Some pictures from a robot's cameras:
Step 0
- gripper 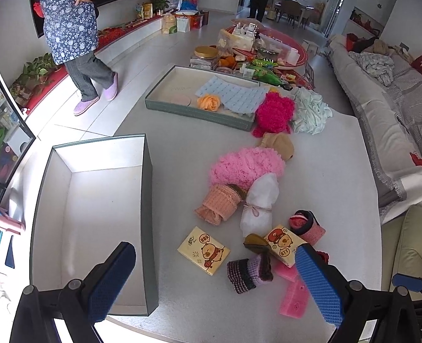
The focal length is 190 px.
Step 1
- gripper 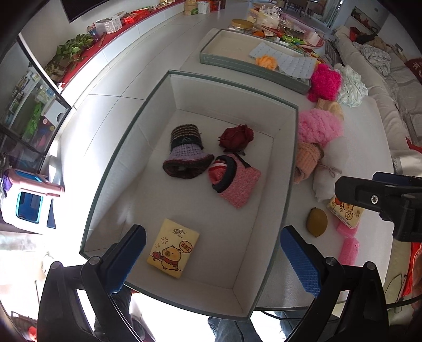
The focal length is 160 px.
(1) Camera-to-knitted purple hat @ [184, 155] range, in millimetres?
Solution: roughly 213 mm
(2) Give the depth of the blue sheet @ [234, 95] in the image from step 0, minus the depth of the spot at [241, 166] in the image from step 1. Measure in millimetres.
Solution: 302 mm
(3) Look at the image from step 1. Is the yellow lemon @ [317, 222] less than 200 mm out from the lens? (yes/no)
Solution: no
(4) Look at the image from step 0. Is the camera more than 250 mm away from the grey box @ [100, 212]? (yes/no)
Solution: yes
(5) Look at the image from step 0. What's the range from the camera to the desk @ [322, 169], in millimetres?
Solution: roughly 445 mm
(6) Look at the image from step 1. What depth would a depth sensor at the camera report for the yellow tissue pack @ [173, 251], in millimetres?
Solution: roughly 201 mm
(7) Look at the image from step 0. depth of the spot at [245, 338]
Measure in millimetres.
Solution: roughly 232 mm
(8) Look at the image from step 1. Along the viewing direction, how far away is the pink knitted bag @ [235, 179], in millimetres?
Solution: roughly 217 mm
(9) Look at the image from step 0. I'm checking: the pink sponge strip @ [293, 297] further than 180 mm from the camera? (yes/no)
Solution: yes
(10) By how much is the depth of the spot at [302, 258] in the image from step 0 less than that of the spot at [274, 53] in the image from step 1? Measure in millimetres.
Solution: 267 mm
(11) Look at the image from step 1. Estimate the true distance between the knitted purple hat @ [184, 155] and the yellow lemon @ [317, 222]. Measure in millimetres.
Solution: roughly 247 mm
